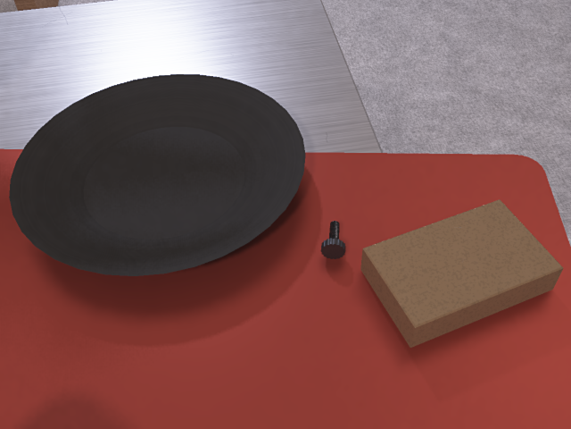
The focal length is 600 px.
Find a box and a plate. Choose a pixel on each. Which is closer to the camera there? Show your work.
Box: at (458, 271), depth ≈ 32.3 cm
Plate: at (157, 174), depth ≈ 40.7 cm
Comparison: 32.3 < 40.7
Closer to the camera: box
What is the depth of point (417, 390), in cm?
30.1
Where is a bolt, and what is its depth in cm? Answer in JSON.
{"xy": [333, 244], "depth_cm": 34.8}
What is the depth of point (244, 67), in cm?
50.0
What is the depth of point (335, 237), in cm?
35.7
